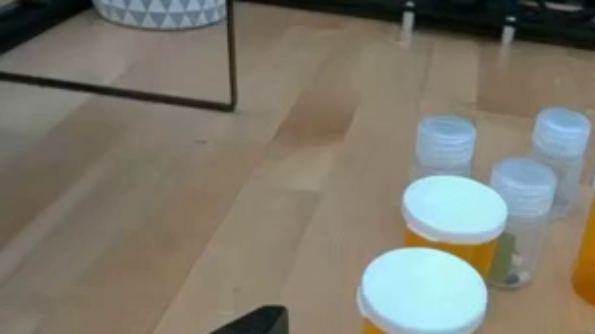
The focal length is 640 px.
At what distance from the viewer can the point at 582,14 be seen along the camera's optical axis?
0.71 metres

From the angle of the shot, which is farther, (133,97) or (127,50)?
(127,50)

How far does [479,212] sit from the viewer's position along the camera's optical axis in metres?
0.28

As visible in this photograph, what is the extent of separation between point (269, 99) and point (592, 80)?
0.34m

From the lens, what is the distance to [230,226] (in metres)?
0.38

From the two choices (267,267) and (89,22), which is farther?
(89,22)

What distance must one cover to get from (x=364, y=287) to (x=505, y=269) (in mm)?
130

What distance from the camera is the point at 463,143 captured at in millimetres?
352

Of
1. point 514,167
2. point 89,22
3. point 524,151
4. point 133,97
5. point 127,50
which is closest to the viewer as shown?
point 514,167

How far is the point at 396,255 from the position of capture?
0.815ft

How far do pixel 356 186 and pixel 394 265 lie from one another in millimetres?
183

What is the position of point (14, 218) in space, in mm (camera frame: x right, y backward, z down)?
(-154, -385, 30)

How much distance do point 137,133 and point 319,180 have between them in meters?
0.14

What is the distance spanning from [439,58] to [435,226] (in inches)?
16.63

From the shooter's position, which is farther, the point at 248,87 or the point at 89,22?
the point at 89,22

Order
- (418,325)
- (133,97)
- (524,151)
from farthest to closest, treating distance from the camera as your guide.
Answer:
1. (133,97)
2. (524,151)
3. (418,325)

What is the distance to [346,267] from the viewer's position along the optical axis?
348 millimetres

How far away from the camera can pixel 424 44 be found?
0.69 m

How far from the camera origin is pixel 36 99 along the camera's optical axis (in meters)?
0.53

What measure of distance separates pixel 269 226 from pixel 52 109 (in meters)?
0.22

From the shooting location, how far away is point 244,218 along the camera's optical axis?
1.275ft

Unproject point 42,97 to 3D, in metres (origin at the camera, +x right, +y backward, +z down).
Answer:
(-0.188, -0.531, -0.050)

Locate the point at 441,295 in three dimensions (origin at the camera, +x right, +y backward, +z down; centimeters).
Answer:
(5.3, -22.9, 4.7)
